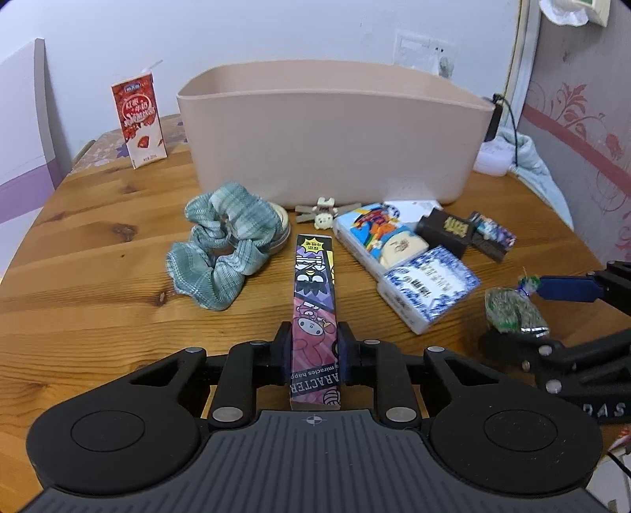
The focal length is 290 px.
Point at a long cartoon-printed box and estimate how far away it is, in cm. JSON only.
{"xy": [314, 383], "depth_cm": 12.5}
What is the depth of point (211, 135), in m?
0.202
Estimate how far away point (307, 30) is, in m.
0.469
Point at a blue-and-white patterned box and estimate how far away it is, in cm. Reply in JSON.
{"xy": [424, 287], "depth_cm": 18.8}
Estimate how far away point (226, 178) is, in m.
0.234
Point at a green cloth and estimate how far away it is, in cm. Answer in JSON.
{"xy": [213, 280], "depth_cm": 19.3}
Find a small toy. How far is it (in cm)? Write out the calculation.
Position in the image: (323, 214)
Edge pixels: (328, 199), (328, 228)
Size in the image = 228 - 199 = 29 px
Actual size ≈ 2.6 cm
Depth = focal length * actual size / size in the image = 290 * 2.6 / 29 = 26.0 cm
